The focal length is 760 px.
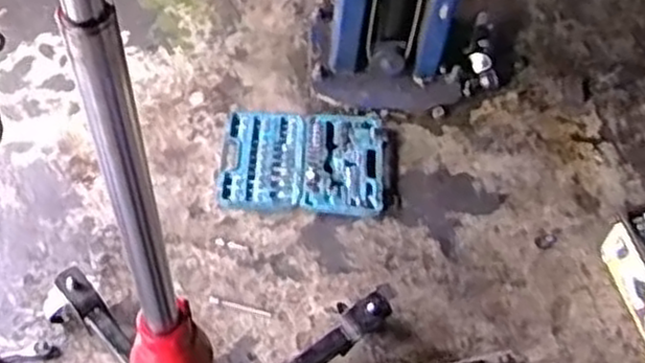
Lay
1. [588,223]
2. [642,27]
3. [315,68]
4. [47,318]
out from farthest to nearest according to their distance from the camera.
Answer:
[642,27], [315,68], [588,223], [47,318]

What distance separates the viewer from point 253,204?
5.798 ft

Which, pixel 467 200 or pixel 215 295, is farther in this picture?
pixel 467 200

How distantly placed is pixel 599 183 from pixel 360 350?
0.72 meters

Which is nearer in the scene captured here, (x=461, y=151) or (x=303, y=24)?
(x=461, y=151)

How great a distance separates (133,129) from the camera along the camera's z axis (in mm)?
617

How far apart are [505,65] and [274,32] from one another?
632 mm

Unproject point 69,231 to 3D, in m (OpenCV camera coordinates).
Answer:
(-0.580, 0.116, 1.719)

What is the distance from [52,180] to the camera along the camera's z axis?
1.79 metres

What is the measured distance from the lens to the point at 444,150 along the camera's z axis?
1890mm

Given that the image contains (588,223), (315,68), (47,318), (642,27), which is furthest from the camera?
(642,27)

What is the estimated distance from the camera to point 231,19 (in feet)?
6.96

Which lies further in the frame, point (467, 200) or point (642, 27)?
point (642, 27)

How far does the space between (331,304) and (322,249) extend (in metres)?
0.14

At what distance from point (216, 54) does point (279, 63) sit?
0.569 ft

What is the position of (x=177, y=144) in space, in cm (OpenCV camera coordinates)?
(-36.0, -9.0, 186.0)

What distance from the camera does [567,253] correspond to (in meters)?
1.74

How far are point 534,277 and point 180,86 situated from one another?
0.98 metres

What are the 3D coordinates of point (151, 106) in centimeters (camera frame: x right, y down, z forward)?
(-44.2, -19.3, 192.7)

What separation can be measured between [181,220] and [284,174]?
0.871ft

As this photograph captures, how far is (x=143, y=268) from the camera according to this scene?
79.2 centimetres

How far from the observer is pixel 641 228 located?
1636 mm

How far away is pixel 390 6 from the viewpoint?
1853mm
